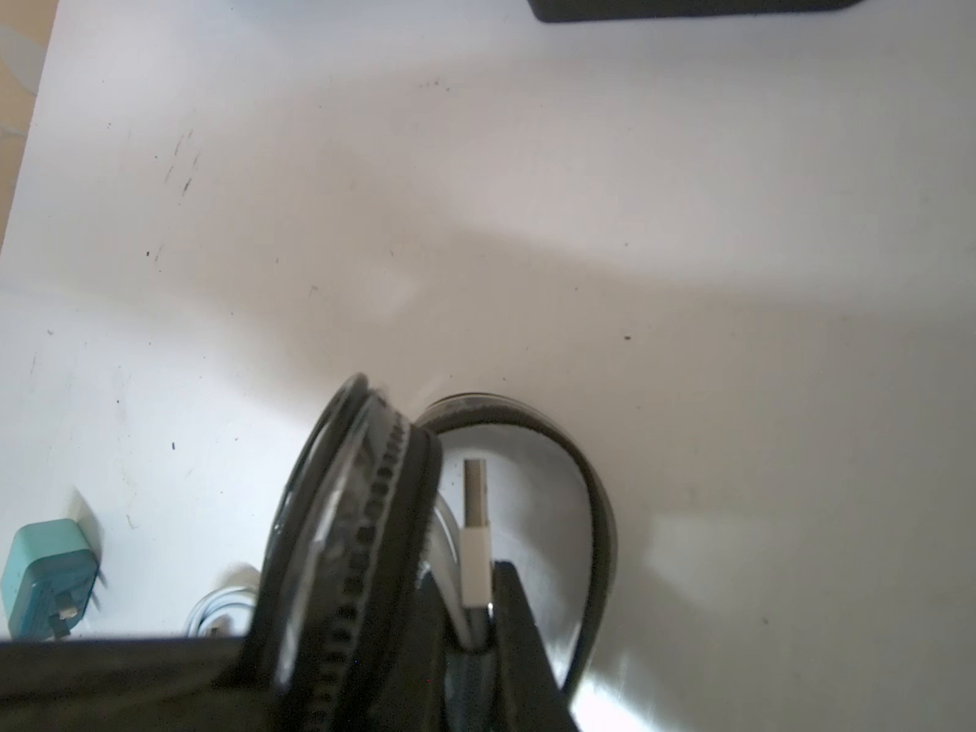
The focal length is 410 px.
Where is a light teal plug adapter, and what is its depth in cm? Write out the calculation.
Pixel: (49, 575)
Edges: (0, 588), (96, 572)
Apparent size = sqrt((96 - 0)^2 + (588 - 572)^2) = 97 px
Physical size ≈ 5.1 cm
Depth = focal length * physical size / apparent size = 410 * 5.1 / 97 = 21.6 cm
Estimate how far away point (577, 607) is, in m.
0.11
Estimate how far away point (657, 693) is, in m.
0.10
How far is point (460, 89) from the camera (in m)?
0.14
